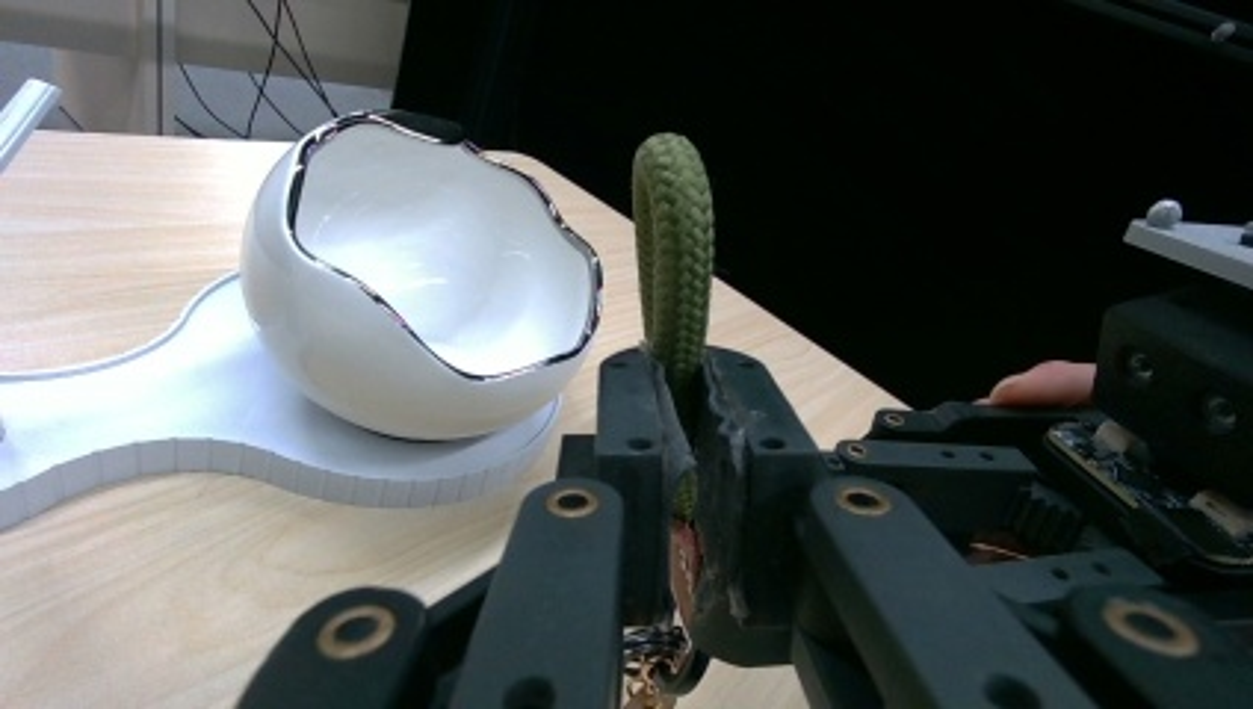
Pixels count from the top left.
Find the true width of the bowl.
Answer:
0.123 m
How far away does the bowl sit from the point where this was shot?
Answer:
0.294 m
